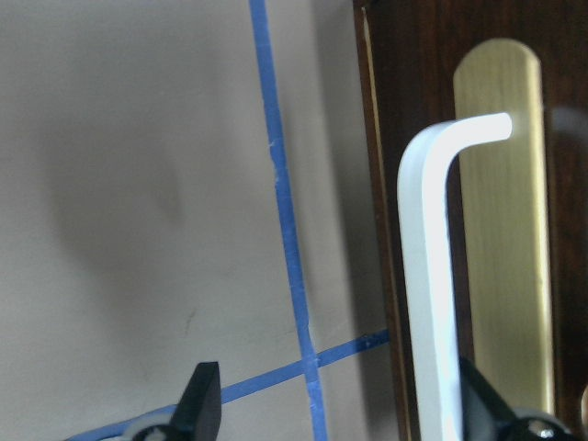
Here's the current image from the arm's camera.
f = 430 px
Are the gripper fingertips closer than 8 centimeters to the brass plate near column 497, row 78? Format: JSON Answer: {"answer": false}
